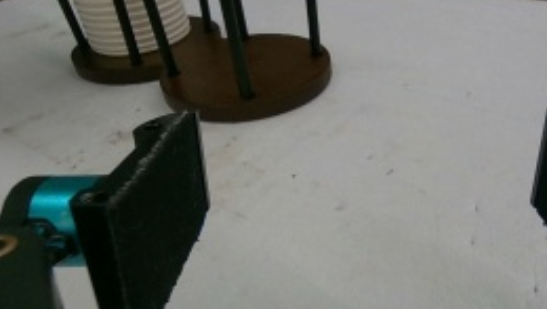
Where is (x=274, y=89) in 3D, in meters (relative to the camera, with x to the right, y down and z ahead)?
(0.001, -0.037, 0.263)

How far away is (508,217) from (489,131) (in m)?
0.064

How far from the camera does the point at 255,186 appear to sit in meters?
0.211

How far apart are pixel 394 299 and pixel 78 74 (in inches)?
11.15

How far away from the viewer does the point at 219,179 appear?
0.717 feet

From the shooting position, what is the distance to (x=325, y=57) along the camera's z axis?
29.2cm

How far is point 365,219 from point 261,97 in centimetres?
10.3

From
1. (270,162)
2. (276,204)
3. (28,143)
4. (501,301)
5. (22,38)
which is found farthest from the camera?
(22,38)

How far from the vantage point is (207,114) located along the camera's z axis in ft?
0.856

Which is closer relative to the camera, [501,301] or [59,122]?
[501,301]

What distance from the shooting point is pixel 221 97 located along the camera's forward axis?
10.36 inches

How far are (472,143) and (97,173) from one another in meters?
0.184

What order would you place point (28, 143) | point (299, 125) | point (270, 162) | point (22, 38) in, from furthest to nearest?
point (22, 38), point (28, 143), point (299, 125), point (270, 162)

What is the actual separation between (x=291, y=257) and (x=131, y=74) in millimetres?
197

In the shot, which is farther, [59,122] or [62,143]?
[59,122]

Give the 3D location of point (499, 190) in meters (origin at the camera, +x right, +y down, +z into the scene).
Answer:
(0.097, 0.015, 0.184)

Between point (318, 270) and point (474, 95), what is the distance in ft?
0.501

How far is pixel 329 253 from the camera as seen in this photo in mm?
171

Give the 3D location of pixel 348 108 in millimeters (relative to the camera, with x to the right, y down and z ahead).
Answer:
(43, -26, 258)

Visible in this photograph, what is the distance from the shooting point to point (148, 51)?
13.08 inches

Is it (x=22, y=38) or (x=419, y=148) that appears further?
(x=22, y=38)

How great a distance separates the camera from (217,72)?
0.961 ft

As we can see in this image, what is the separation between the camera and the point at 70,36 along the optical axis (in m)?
0.417
